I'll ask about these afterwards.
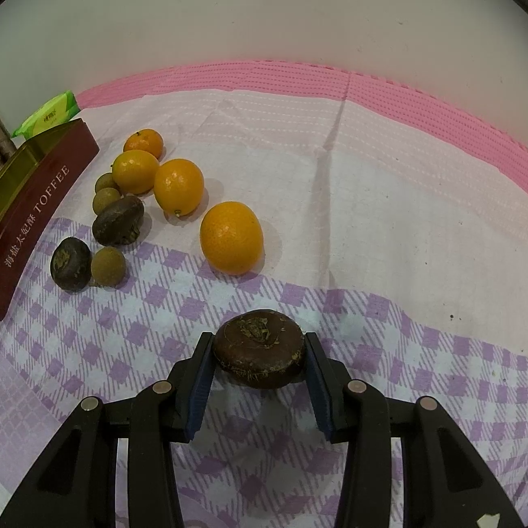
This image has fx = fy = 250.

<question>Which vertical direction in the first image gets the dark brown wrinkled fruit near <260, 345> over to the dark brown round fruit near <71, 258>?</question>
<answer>up</answer>
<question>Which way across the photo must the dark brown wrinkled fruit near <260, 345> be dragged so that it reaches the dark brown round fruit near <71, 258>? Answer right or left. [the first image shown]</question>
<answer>left</answer>
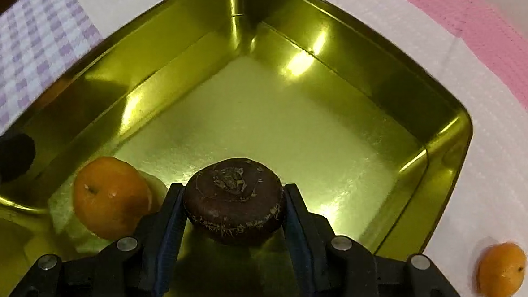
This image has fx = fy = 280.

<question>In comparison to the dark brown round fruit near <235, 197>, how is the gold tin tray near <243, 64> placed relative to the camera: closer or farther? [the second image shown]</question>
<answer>farther</answer>
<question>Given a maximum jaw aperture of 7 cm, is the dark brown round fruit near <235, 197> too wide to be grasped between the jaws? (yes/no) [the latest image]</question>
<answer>no</answer>
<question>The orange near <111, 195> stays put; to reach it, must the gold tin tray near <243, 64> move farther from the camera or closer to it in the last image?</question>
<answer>closer</answer>
